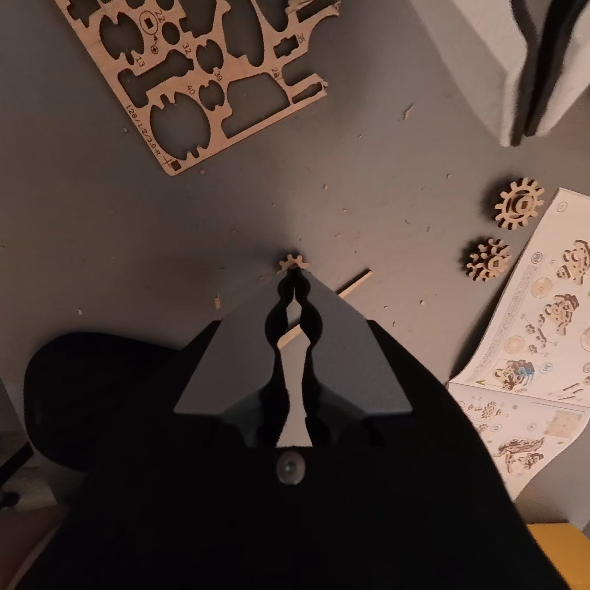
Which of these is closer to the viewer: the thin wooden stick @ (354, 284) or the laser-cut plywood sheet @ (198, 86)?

The laser-cut plywood sheet.

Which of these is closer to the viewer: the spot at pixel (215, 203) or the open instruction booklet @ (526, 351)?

The spot at pixel (215, 203).

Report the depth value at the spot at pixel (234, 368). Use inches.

Around 3.0 in.

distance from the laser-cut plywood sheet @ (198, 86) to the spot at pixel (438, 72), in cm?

Around 12.6 cm.

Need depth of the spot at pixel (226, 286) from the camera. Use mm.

Around 170 mm.

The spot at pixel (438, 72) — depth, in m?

Around 0.131 m.

